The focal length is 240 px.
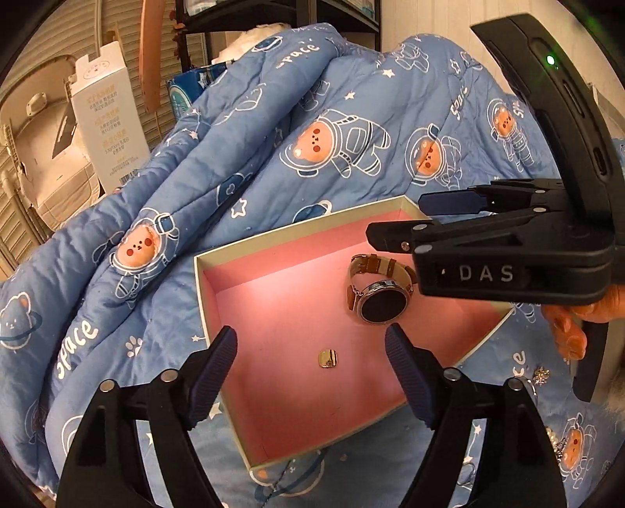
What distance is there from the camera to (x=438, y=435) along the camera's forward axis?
0.044 meters

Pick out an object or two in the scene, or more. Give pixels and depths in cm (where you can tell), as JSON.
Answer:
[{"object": "brown strap", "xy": [372, 263], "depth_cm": 21.0}, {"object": "white carton", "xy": [109, 117]}, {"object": "pink-lined box", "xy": [234, 254], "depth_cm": 18.1}, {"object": "small gold ring", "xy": [328, 358]}, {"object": "blue bear-print quilt", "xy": [313, 137], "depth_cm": 21.8}]

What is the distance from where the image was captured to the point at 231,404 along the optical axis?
0.351ft

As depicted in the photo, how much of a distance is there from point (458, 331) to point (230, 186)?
249 mm

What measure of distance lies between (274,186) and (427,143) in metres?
0.194

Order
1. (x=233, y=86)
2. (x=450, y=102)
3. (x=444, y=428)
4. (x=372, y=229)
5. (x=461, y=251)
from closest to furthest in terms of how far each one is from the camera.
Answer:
(x=444, y=428), (x=461, y=251), (x=372, y=229), (x=450, y=102), (x=233, y=86)

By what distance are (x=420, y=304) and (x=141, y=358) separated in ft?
0.794

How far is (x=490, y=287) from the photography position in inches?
2.50

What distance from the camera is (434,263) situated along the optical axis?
0.076 metres

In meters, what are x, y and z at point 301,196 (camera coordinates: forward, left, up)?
(0.240, 0.011, 0.069)

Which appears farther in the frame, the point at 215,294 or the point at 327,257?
the point at 327,257

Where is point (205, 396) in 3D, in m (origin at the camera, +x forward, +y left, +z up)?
(0.070, 0.038, -0.048)

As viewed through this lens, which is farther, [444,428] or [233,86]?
[233,86]

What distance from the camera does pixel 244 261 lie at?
7.50 inches

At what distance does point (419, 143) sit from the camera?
0.240 m

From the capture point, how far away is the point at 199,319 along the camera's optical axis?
0.179 meters

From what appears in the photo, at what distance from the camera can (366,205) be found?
0.672 feet

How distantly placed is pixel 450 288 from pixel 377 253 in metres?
0.158
